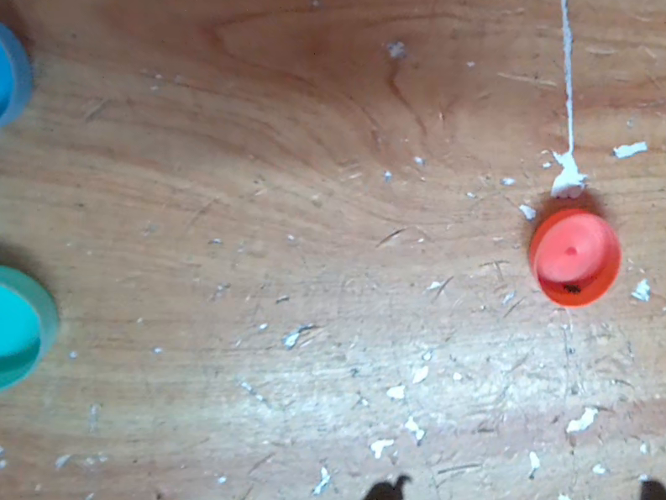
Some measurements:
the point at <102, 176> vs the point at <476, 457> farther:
point at <476, 457>
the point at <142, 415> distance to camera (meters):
0.17
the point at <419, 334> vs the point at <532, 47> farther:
point at <419, 334>
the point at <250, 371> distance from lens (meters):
0.17
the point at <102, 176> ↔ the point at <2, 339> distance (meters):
0.04
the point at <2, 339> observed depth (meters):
0.16
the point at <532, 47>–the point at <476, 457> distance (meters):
0.12
